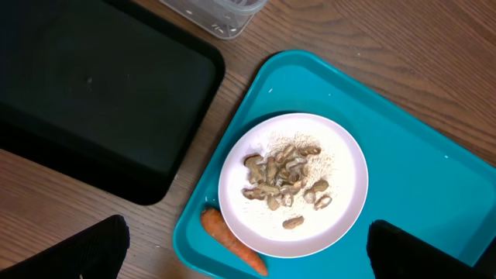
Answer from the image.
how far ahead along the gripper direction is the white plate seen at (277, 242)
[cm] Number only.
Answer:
16.6
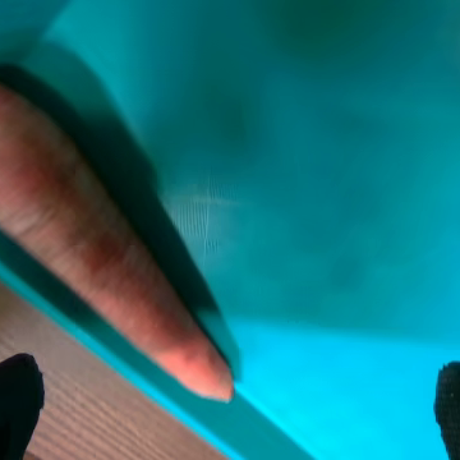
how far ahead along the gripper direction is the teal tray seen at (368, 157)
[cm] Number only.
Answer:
3.9
